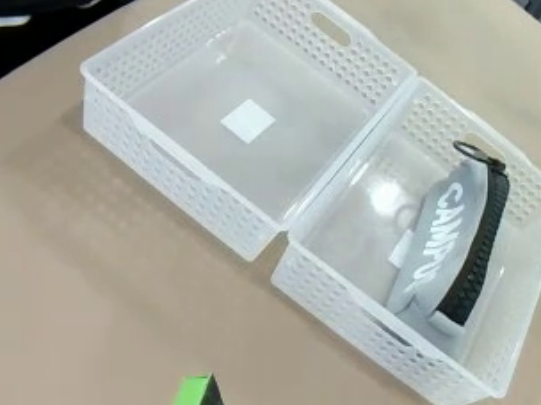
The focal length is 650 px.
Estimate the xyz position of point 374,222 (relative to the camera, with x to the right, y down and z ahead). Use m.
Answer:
(0.100, 0.020, 0.618)

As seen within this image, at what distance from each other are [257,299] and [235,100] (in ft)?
0.714

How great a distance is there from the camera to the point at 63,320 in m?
0.458

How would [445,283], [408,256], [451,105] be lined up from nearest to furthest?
[445,283] < [408,256] < [451,105]

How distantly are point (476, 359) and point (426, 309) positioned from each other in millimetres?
85

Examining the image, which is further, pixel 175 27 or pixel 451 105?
pixel 451 105

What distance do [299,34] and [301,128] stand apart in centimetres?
12.4

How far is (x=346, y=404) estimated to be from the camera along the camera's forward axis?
0.502 meters

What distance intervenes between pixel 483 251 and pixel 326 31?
14.63 inches

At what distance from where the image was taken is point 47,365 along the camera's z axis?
17.12 inches

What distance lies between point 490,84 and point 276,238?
0.448m

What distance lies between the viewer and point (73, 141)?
21.59 inches

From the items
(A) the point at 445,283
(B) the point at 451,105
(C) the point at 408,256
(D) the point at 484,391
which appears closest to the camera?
(D) the point at 484,391

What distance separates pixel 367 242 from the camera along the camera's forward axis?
0.602 metres

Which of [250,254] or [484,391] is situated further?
[250,254]

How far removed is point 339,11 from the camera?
0.671 metres

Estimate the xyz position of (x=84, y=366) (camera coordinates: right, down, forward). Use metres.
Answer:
(-0.136, 0.118, 0.445)

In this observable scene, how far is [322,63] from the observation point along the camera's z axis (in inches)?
28.04

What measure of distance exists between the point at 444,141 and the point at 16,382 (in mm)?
493

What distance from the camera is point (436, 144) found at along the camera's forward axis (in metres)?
0.691

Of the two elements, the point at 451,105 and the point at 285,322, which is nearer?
the point at 285,322

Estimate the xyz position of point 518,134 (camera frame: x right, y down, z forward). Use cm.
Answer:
(32.4, -9.0, 80.1)

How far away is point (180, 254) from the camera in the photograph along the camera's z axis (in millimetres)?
527
